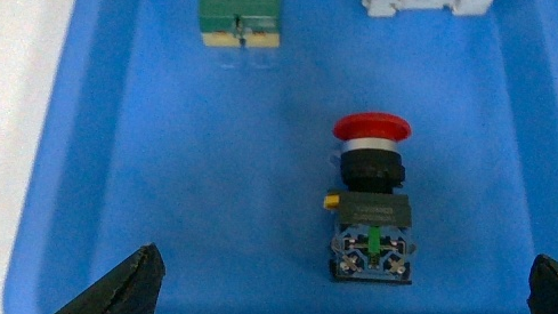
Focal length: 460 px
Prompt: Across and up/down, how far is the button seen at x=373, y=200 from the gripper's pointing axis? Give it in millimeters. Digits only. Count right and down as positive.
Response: 25, 49

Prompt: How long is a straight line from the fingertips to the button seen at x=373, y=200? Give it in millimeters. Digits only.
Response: 104

